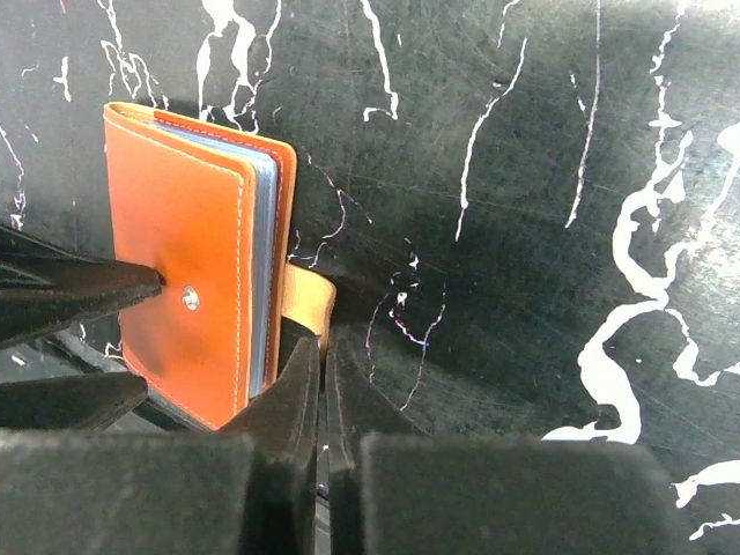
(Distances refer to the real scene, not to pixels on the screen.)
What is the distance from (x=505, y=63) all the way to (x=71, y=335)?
24.5 centimetres

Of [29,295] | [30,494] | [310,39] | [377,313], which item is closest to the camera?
[30,494]

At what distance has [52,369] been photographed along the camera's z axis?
0.279 m

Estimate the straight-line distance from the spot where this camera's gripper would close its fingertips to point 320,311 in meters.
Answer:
0.030

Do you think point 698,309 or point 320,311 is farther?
point 320,311

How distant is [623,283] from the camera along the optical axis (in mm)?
137

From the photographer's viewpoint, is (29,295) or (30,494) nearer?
(30,494)

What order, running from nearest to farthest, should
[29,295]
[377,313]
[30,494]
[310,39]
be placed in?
[30,494]
[29,295]
[310,39]
[377,313]

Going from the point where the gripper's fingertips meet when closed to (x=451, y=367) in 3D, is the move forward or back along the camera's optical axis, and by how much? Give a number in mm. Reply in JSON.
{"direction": "forward", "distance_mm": 19}

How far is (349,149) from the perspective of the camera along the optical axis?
15.1 cm

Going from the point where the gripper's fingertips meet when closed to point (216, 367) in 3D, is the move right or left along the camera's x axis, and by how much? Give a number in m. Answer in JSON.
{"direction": "left", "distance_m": 0.040}

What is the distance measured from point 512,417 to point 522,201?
0.235 ft

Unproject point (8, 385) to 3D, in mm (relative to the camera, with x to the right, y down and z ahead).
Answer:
(-126, 38, 163)

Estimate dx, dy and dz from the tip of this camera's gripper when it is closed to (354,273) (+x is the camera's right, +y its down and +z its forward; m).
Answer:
(0.008, -0.022, 0.019)

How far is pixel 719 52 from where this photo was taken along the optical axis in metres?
0.111

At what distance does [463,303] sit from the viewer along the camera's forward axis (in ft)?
0.515

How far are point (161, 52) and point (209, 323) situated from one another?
9.2 centimetres

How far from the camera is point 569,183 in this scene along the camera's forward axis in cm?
13.2

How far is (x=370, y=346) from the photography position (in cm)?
17.7

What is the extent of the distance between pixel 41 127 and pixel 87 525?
0.223 meters

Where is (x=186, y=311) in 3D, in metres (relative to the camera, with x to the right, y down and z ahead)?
(-0.064, 0.012, 0.170)

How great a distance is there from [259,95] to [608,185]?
10.4 cm

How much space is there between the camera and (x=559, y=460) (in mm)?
34

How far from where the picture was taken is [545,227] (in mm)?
139

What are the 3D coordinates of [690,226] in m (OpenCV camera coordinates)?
(0.077, -0.012, 0.126)

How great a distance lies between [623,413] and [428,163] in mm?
92
